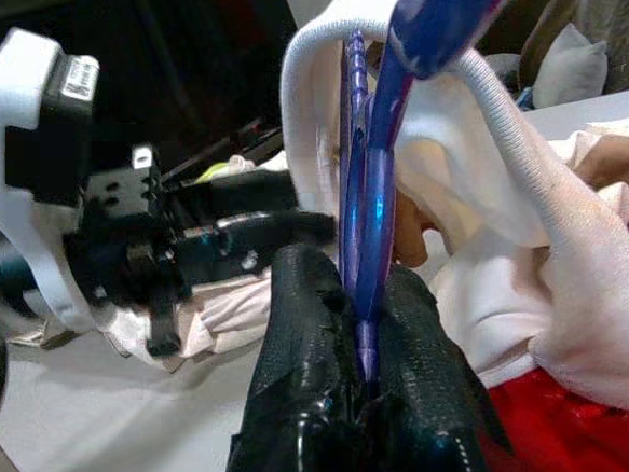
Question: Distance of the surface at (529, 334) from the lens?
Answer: 19.1cm

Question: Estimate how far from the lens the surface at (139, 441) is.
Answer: 33.0cm

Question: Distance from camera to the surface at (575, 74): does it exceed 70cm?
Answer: yes

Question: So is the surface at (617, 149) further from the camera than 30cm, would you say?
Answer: no

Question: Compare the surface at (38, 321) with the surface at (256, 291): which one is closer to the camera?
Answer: the surface at (38, 321)

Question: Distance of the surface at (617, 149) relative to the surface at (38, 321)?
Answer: 29.8cm

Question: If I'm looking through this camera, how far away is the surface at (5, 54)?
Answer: 12.9cm

